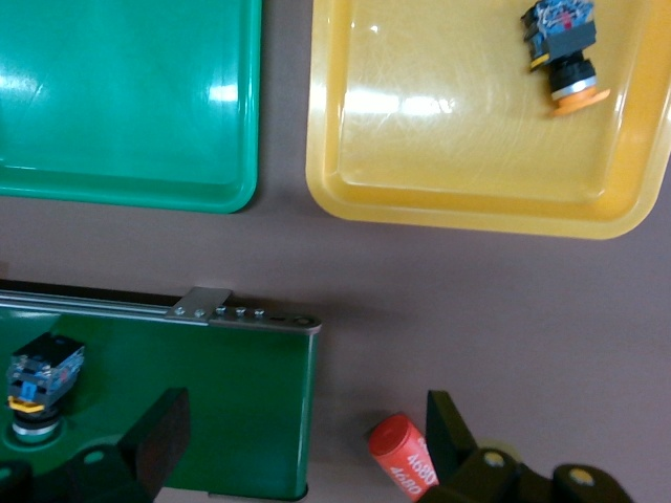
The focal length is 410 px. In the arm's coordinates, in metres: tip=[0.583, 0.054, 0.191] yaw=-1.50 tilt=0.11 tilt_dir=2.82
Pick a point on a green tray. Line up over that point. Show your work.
Green tray: at (129, 99)
Where the gripper would land: (332, 273)
Gap right in the image ≈ -0.161 m
Gap up in the image ≈ 0.147 m
Image right, in the arm's axes = (cos(yaw), sin(yaw)) = (cos(-1.50), sin(-1.50)) = (0.071, -0.997)
Image up, in the arm's axes = (-sin(yaw), cos(yaw)) = (0.997, 0.071)
Move = gap right · image right + gap up · image up = -0.161 · (0.071, -0.997) + 0.147 · (0.997, 0.071) = (0.135, 0.171) m
New position = tip + move = (0.583, 0.054) + (0.135, 0.171) = (0.718, 0.225) m
Length of the move = √(0.135² + 0.171²) = 0.218 m
Lined up before the move (within 0.02 m)? 0.218 ≥ 0.02, so no
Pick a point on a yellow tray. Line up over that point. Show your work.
Yellow tray: at (432, 128)
Where the gripper would land: (332, 273)
Gap right in the image ≈ 0.081 m
Gap up in the image ≈ 0.120 m
Image right, in the arm's axes = (cos(yaw), sin(yaw)) = (cos(-1.50), sin(-1.50)) = (0.071, -0.997)
Image up, in the arm's axes = (-sin(yaw), cos(yaw)) = (0.997, 0.071)
Move = gap right · image right + gap up · image up = 0.081 · (0.071, -0.997) + 0.120 · (0.997, 0.071) = (0.125, -0.072) m
New position = tip + move = (0.583, 0.054) + (0.125, -0.072) = (0.708, -0.018) m
Length of the move = √(0.125² + (-0.072)²) = 0.144 m
Lined up before the move (within 0.02 m)? 0.144 ≥ 0.02, so no
